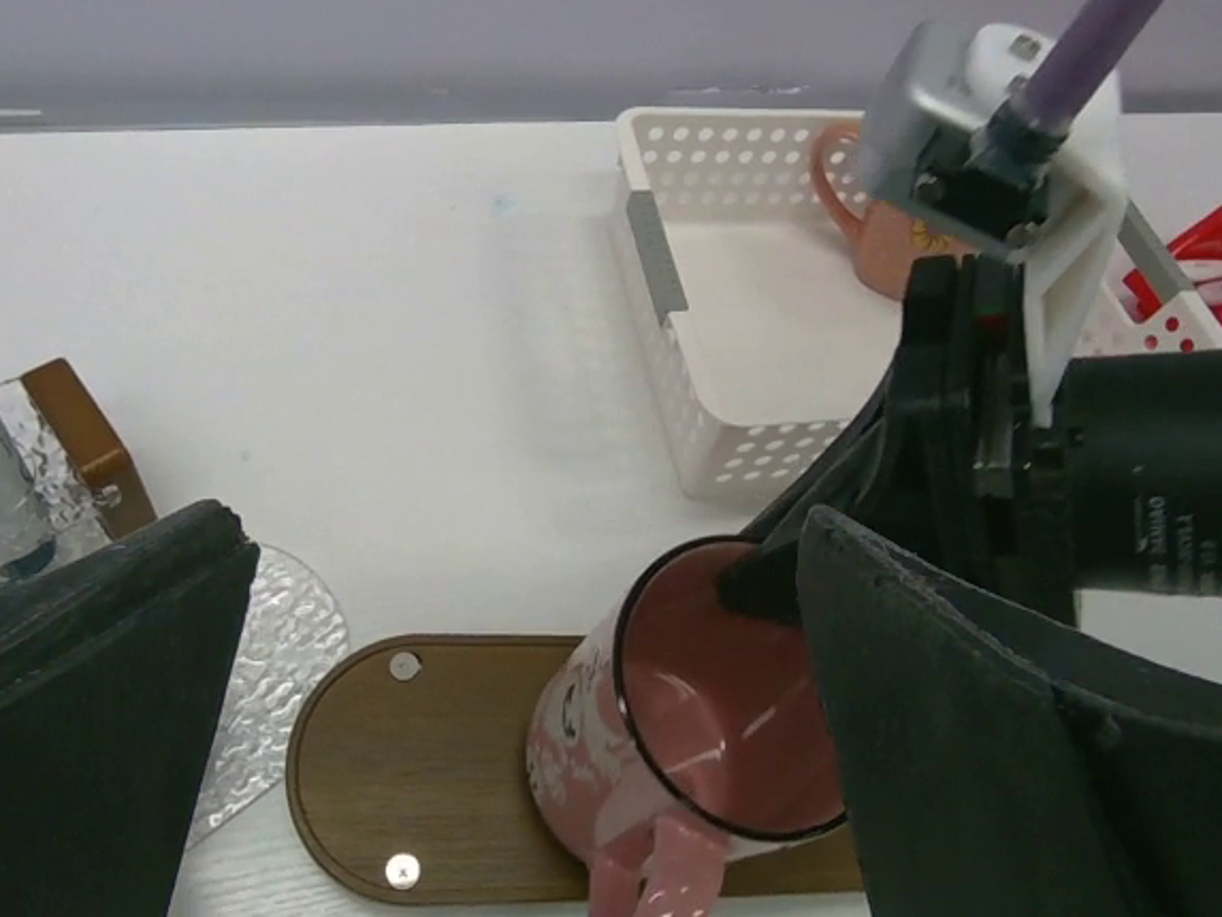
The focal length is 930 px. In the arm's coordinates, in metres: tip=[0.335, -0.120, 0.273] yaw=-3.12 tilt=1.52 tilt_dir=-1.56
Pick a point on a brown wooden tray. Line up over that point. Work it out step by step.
Brown wooden tray: at (406, 783)
Where the gripper would land: (445, 835)
Error right in the image: about -0.016 m
Error up in the image: about 0.017 m
Image right, in the arm's axes = (cos(yaw), sin(yaw)) = (cos(-3.12), sin(-3.12)) = (-1.000, -0.022)
Image up, in the arm's axes = (-sin(yaw), cos(yaw)) = (0.022, -1.000)
Move = error right * image right + error up * image up = -0.016 * (-1.000, -0.022) + 0.017 * (0.022, -1.000) = (0.016, -0.017) m
Goal = tip + move = (0.335, -0.120) + (0.016, -0.017) = (0.351, -0.137) m
Distance to move = sqrt(0.016^2 + (-0.017)^2) = 0.023 m
Already lined up (within 0.02 m)? 0.023 >= 0.02, so no
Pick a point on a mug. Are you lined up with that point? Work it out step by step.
Mug: at (719, 698)
Where the gripper would land: (445, 835)
Error right in the image: about 0.087 m
Error up in the image: about 0.033 m
Image right, in the arm's axes = (cos(yaw), sin(yaw)) = (cos(-3.12), sin(-3.12)) = (-1.000, -0.022)
Image up, in the arm's axes = (-sin(yaw), cos(yaw)) = (0.022, -1.000)
Move = error right * image right + error up * image up = 0.087 * (-1.000, -0.022) + 0.033 * (0.022, -1.000) = (-0.086, -0.035) m
Goal = tip + move = (0.335, -0.120) + (-0.086, -0.035) = (0.249, -0.155) m
Distance to move = sqrt((-0.086)^2 + (-0.035)^2) = 0.093 m
Lined up (within 0.02 m)? 0.093 >= 0.02, so no
